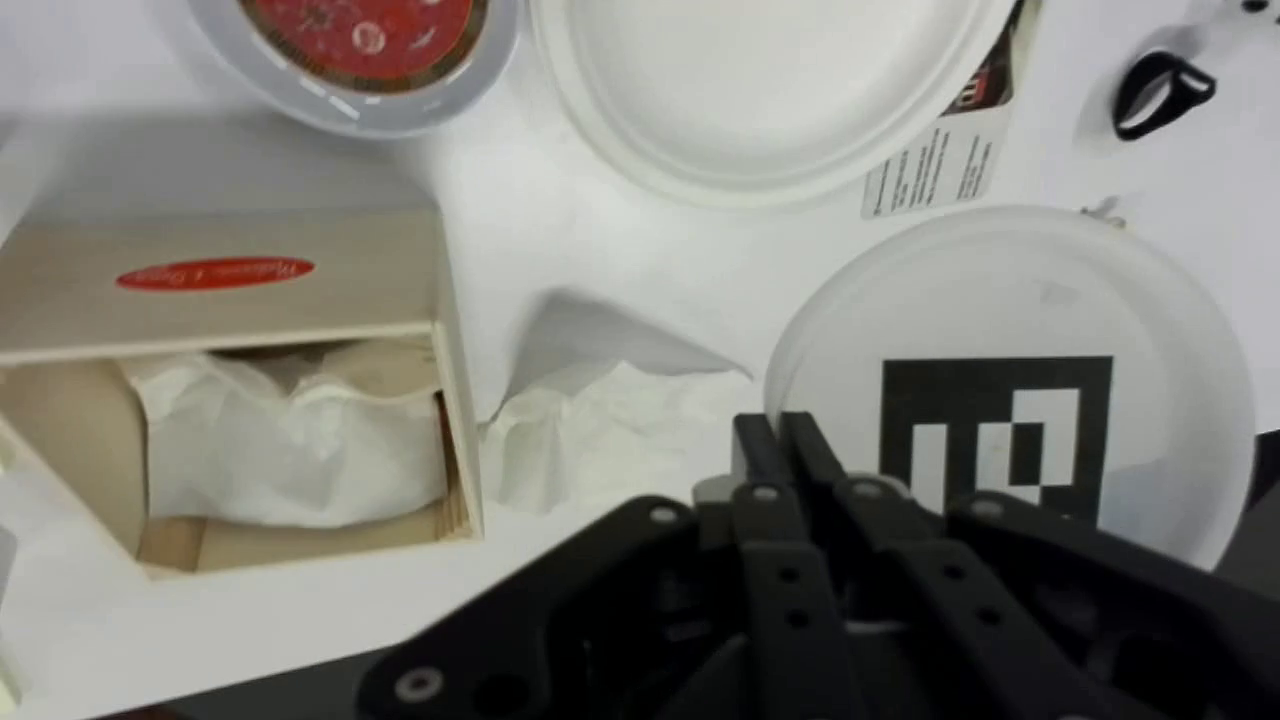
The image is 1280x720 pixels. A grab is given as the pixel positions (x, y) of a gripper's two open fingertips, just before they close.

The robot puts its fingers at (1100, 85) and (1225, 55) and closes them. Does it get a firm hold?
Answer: Yes

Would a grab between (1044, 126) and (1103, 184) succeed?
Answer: No

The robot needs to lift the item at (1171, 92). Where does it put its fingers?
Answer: [[1073, 132], [1229, 45]]

